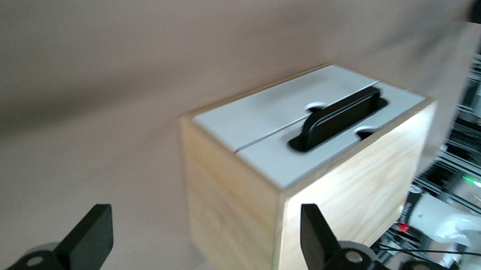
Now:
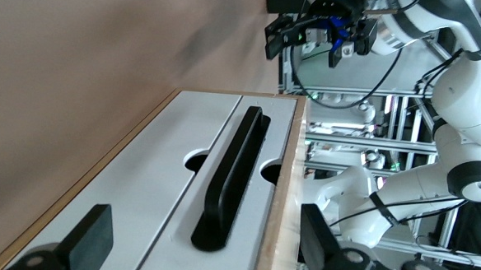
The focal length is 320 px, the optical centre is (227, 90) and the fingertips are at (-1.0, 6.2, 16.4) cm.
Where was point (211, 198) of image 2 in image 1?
[306, 125]
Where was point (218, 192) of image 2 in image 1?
[311, 123]
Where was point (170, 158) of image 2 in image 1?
[299, 101]
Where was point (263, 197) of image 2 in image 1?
[346, 143]
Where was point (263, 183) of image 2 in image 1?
[352, 137]
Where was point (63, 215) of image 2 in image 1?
[223, 106]
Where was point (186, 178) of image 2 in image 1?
[302, 115]
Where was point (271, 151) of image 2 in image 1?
[373, 122]
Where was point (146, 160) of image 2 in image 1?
[282, 97]
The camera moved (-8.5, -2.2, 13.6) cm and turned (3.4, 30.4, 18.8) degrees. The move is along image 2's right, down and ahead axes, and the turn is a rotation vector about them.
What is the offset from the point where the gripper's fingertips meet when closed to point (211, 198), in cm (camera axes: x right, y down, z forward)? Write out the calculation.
In image 1: (306, 125)
Lens distortion: small
Corrected for the turn = (306, 125) rotated by (-3.4, -30.4, -18.8) degrees = (146, 145)
Parallax in x = 146 - 211 = -65 px
Pixels from centre = 146 - 227 = -81 px
Depth = (focal length * move right - pixels from centre * move ahead) / parallax = (320 * (-8.5) - (-81) * 13.6) / (-65) = (-2720 - (-1101.6)) / (-65) = -1618.4 / (-65) = 24.9 cm
Right of the camera = (x - centre x) * depth / focal length = (211 - 227) * 24.9 / 320 = -1.2 cm
Down from the camera = (y - centre y) * depth / focal length = (198 - 90) * 24.9 / 320 = 8.4 cm
From the fingertips = (right, down, depth) - fingertips = (-1.2, 8.4, 24.9) - (-1.0, 6.2, 16.4) = (-0.2, 2.2, 8.5) cm
Between the fingers? no
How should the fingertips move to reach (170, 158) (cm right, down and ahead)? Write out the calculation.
In image 1: (299, 101)
Lens distortion: small
Corrected for the turn = (299, 101) rotated by (-3.4, -30.4, -18.8) degrees = (131, 125)
Parallax in x = 131 - 170 = -39 px
Pixels from centre = 131 - 227 = -96 px
Depth = (focal length * move right - pixels from centre * move ahead) / parallax = (320 * (-8.5) - (-96) * 13.6) / (-39) = (-2720 - (-1305.6)) / (-39) = -1414.4 / (-39) = 36.3 cm
Right of the camera = (x - centre x) * depth / focal length = (170 - 227) * 36.3 / 320 = -6.5 cm
Down from the camera = (y - centre y) * depth / focal length = (158 - 90) * 36.3 / 320 = 7.7 cm
From the fingertips = (right, down, depth) - fingertips = (-6.5, 7.7, 36.3) - (-1.0, 6.2, 16.4) = (-5.5, 1.5, 19.9) cm
Between the fingers? no
